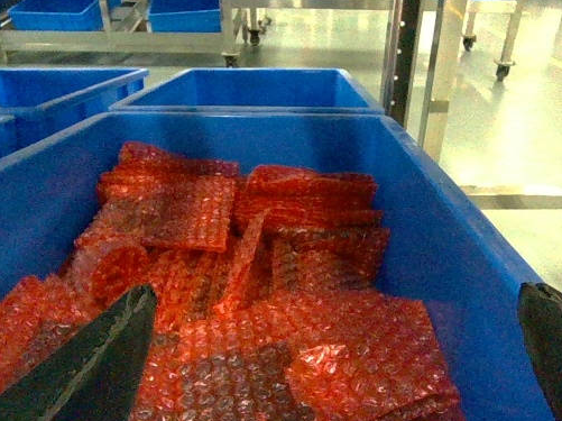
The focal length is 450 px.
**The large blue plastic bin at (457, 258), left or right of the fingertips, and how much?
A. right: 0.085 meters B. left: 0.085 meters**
A

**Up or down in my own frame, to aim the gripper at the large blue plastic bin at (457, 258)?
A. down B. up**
A

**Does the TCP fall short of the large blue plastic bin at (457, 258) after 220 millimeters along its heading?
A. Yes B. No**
B

